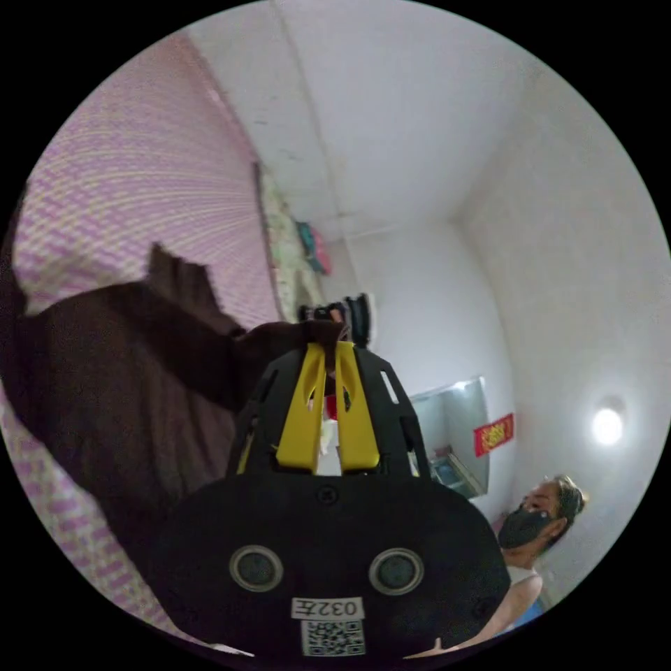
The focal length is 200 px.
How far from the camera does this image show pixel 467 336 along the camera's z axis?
2.417 meters

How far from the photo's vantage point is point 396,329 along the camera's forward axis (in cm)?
253.1

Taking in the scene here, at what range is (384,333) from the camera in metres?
2.547

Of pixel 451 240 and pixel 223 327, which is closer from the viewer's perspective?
pixel 223 327

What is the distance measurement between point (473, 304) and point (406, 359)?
1.306 m

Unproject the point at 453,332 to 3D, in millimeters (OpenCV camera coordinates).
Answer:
(1599, -143, 2443)

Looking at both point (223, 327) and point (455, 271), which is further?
point (455, 271)

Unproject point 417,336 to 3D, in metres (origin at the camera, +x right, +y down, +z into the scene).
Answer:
(1.071, -0.082, 2.502)

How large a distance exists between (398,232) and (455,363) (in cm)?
205.0

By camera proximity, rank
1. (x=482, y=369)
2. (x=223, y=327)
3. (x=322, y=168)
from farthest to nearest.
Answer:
(x=482, y=369) > (x=322, y=168) > (x=223, y=327)

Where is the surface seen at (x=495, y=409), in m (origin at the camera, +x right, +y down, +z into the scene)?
(2.435, 1.021, 2.341)

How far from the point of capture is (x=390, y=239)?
2.551 meters

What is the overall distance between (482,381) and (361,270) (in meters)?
2.373

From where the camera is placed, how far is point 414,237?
251.6 cm

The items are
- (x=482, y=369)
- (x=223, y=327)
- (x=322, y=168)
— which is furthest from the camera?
(x=482, y=369)

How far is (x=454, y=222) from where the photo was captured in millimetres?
2439

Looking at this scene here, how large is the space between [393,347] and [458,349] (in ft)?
3.076

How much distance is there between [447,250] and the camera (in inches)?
96.75

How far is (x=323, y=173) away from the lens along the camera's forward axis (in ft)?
4.575

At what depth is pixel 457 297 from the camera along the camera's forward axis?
243.8 cm

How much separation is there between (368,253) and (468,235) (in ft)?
5.549

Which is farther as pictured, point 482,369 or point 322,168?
point 482,369

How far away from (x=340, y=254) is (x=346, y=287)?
49.8 cm
